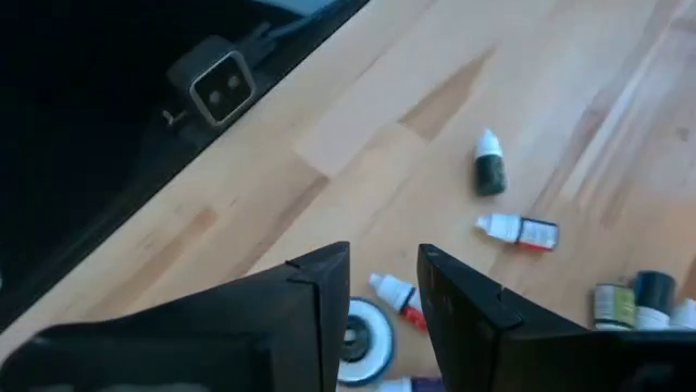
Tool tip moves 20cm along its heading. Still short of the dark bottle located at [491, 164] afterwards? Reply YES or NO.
NO
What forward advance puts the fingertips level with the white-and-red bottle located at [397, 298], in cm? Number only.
7.9
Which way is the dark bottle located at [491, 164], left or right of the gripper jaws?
right
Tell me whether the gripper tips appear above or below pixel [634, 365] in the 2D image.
above
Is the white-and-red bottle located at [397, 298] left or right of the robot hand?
right
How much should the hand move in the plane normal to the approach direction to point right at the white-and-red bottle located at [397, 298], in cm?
1.4 right, then 7.4 down
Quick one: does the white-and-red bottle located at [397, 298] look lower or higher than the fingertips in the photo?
lower
